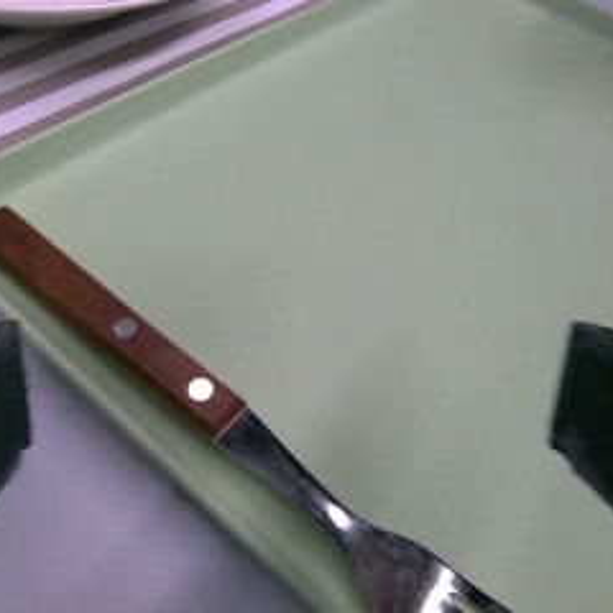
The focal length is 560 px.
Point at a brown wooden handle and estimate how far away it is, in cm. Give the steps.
Pixel: (49, 274)
Opposite edges: (91, 339), (121, 301)
Apparent size = √((121 − 91)² + (339 − 301)²) = 48 px
Physical size ≈ 1.4 cm
Distance from the camera = focal length × physical size / apparent size = 560 × 1.4 / 48 = 16.3 cm
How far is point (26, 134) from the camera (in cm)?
21.0
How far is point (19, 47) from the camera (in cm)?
24.2
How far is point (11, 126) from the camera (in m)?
0.211
